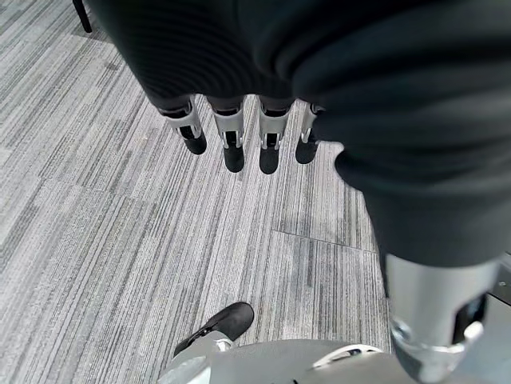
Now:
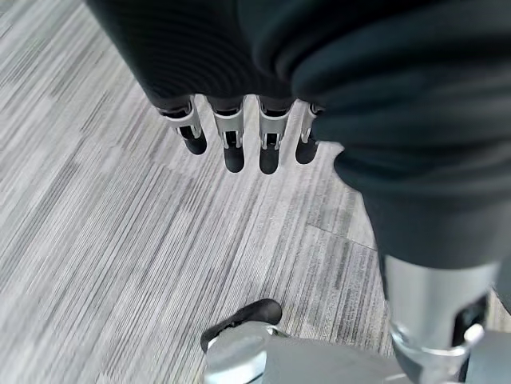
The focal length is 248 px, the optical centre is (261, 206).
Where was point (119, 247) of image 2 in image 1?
[85, 283]
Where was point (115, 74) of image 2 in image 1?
[72, 119]
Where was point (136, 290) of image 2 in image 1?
[107, 324]
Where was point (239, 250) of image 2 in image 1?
[210, 266]
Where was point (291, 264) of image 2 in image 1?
[262, 270]
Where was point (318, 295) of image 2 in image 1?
[293, 295]
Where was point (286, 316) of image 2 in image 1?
[266, 321]
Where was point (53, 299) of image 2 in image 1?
[18, 348]
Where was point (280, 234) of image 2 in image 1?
[248, 243]
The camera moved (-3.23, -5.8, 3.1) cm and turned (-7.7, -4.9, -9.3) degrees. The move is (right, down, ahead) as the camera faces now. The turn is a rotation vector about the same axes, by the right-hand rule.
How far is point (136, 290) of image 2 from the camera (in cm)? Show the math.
Same point in image 1: (107, 324)
Lens distortion: small
With the camera's turn undone = (107, 324) rotated by (7.7, 4.9, 9.3) degrees = (128, 259)
Disparity in y = 259 − 290 = -31 px
Pixels from centre = 259 − 206 = 53 px
Depth = (focal length × move down − pixels from centre × move ahead) / disparity = (248 × (-5.8) − 53 × 3.1) / (-31) = (-1438.4 − 164.3) / (-31) = -1602.7 / (-31) = 51.7 cm
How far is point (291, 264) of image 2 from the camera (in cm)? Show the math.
Same point in image 1: (262, 270)
Lens distortion: small
With the camera's turn undone = (262, 270) rotated by (7.7, 4.9, 9.3) degrees = (275, 237)
Disparity in y = 237 − 264 = -27 px
Pixels from centre = 237 − 206 = 31 px
Depth = (focal length × move down − pixels from centre × move ahead) / disparity = (248 × (-5.8) − 31 × 3.1) / (-27) = (-1438.4 − 96.1) / (-27) = -1534.5 / (-27) = 56.8 cm
